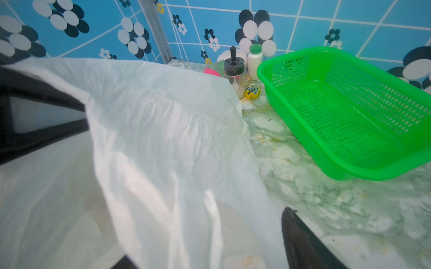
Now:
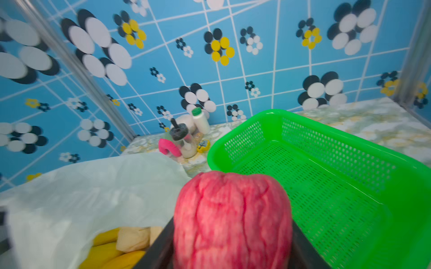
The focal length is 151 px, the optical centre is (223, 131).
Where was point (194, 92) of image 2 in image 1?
[258, 23]
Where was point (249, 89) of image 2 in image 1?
[330, 40]
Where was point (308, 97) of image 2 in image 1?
[401, 75]
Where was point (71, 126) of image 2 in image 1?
[112, 21]
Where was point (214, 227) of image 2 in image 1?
moved
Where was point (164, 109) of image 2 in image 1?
[213, 35]
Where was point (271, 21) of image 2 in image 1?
out of view
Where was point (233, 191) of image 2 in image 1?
moved
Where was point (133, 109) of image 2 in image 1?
[178, 23]
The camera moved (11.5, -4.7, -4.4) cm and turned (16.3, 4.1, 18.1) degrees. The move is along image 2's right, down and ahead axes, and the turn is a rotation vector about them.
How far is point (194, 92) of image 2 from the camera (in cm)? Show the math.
In image 1: (258, 23)
Lens distortion: small, but non-square pixels can throw off triangulation
Depth ~ 65.5 cm
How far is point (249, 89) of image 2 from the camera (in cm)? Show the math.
In image 1: (330, 40)
Lens distortion: small, but non-square pixels can throw off triangulation
Depth ~ 60.3 cm
